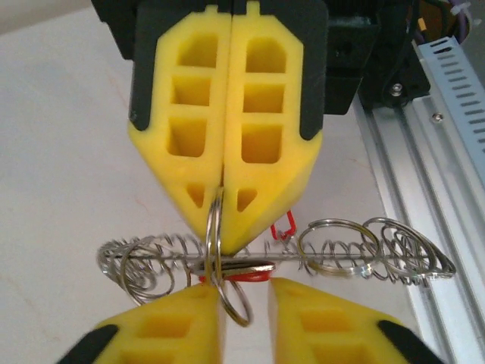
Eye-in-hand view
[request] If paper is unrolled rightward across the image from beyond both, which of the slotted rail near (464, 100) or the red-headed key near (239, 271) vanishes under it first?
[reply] the red-headed key
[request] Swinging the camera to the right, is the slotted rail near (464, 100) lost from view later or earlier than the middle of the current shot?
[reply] later
